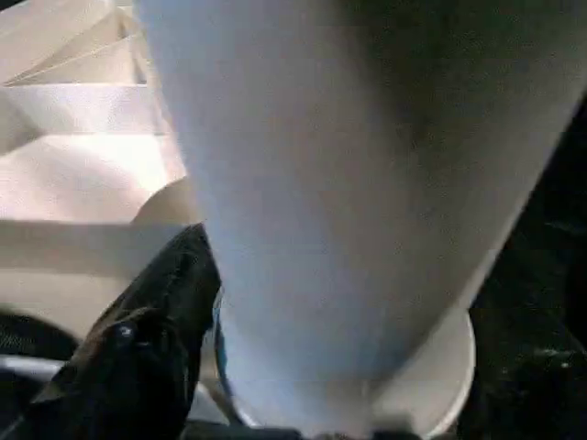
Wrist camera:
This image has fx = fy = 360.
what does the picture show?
A blurry close-up of a pale, tapered cup-like or tube-like object over a round white rim, with dark shiny material around it and white panels at the upper left.
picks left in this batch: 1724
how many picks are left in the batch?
1724 picks
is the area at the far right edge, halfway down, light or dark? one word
Dark
Depth of point (x=503, y=361) from the viewer?
2.5 inches.
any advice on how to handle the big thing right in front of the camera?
grip gently, avoid crushing it
